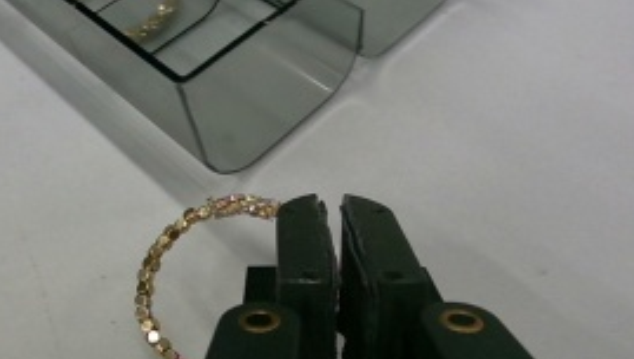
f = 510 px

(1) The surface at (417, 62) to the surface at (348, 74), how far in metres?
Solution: 0.026
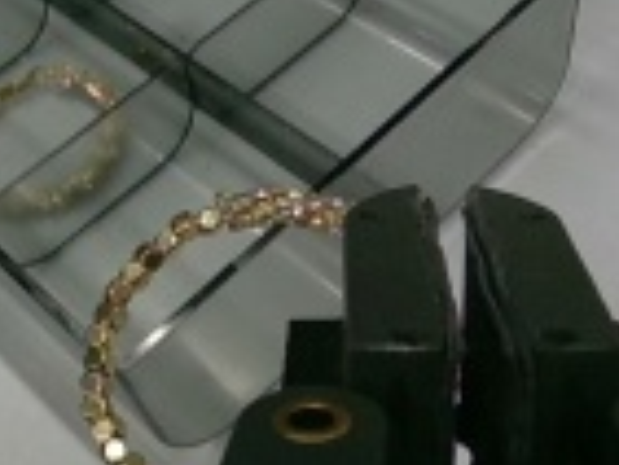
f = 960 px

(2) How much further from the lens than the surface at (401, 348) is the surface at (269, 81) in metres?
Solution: 0.157
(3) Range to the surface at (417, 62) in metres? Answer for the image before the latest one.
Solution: 0.171
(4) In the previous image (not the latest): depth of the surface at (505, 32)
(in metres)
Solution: 0.178
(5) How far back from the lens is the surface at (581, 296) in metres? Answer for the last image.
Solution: 0.082
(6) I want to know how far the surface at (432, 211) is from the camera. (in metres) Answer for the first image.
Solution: 0.139
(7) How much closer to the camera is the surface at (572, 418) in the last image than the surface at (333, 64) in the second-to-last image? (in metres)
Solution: 0.077
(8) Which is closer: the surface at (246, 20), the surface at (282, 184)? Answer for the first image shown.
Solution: surface at (282, 184)
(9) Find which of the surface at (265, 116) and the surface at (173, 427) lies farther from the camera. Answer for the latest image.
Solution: surface at (265, 116)
